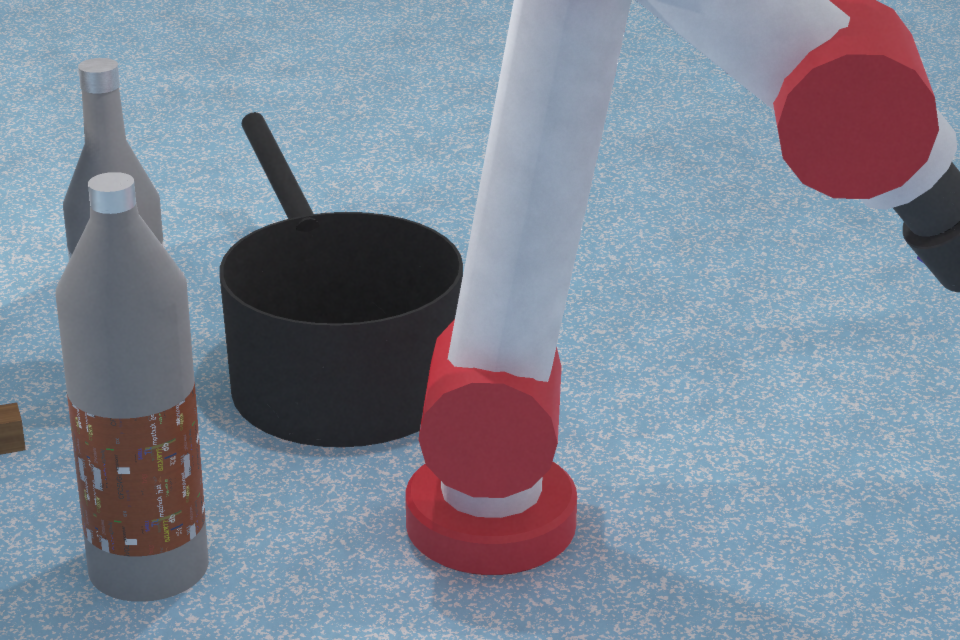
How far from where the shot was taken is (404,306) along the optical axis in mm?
1699

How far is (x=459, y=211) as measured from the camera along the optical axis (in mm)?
1936

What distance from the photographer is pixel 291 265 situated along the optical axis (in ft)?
5.510

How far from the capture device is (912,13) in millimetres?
2434

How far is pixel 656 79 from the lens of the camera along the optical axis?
2240 millimetres

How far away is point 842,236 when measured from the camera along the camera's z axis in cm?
189.2

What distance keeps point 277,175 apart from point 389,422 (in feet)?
0.929

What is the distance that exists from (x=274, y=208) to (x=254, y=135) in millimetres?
187

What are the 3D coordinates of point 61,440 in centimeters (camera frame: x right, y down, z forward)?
(-34.0, 9.8, 156.6)

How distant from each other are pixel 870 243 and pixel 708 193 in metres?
0.183

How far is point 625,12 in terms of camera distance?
1241 mm

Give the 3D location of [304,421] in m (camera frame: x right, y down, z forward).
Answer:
(-0.141, 0.082, 1.551)

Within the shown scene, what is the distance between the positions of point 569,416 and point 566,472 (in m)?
0.135

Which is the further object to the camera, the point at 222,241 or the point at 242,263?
the point at 222,241

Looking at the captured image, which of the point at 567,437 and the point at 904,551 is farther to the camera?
the point at 567,437

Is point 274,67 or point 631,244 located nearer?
point 631,244

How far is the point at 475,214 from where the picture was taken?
1.329 metres

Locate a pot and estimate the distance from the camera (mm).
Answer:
(336, 285), 1703 mm
